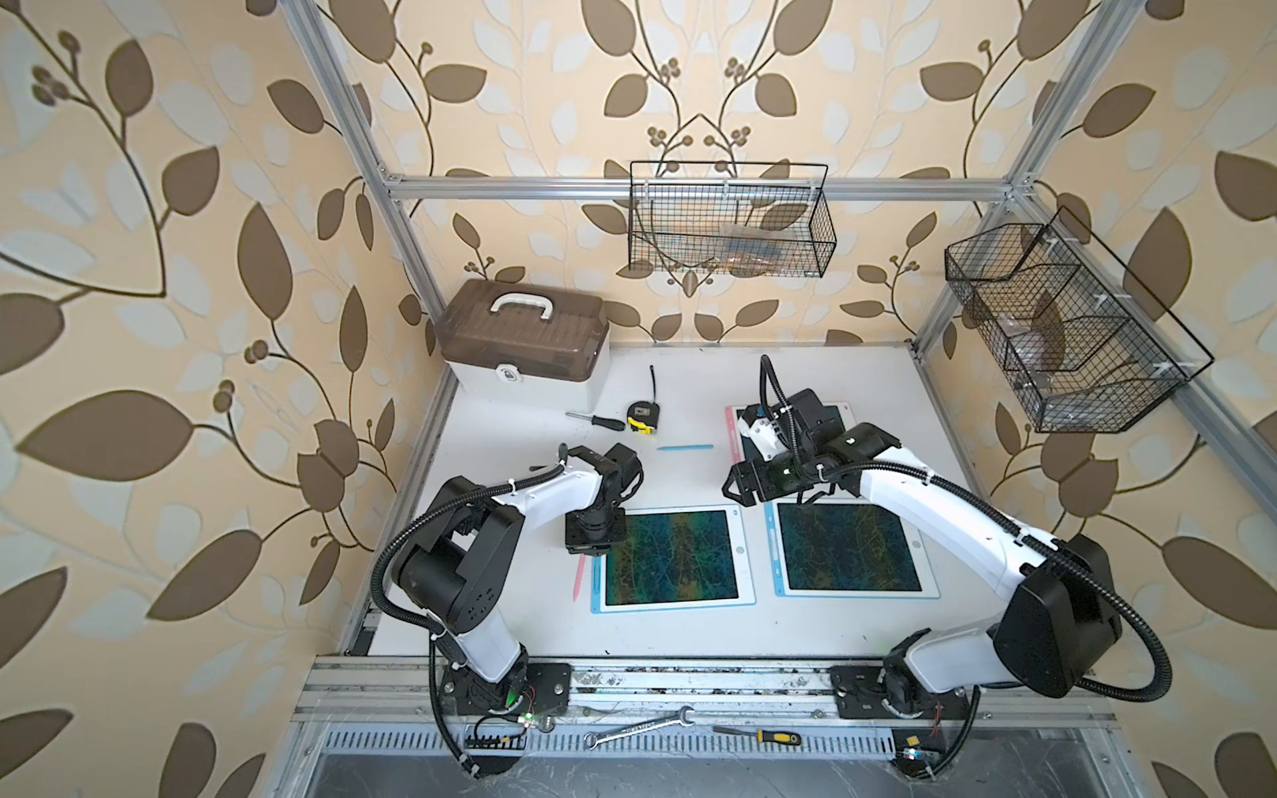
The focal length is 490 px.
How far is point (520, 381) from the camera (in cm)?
100.3
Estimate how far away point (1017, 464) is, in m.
0.95
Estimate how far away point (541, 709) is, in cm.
74.2
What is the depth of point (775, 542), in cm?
91.3
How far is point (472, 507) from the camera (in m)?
0.52
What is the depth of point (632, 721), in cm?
73.4
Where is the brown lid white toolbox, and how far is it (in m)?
(546, 347), 0.945 m
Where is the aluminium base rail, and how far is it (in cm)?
(614, 709), 74.6 cm
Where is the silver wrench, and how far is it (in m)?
(642, 729), 0.723 m
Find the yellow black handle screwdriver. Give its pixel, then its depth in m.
(763, 736), 0.712 m
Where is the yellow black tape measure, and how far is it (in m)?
(643, 417), 1.067 m
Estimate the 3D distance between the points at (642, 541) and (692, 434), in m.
0.27
